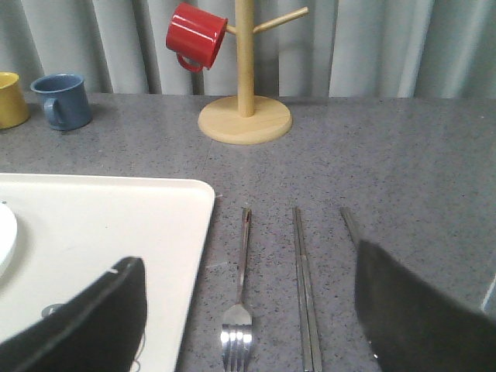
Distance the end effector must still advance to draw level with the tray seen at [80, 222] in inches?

Close to 10.9 inches.

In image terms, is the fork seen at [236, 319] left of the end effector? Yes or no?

yes

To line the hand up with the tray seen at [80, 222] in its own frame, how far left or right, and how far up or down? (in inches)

Go 7.3 inches left and 4.8 inches down.

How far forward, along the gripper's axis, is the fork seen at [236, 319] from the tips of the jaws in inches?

Approx. 6.3 inches.

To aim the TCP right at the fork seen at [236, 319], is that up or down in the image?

The answer is down.

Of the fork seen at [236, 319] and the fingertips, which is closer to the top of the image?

The fingertips are closer to the top edge than the fork seen at [236, 319].

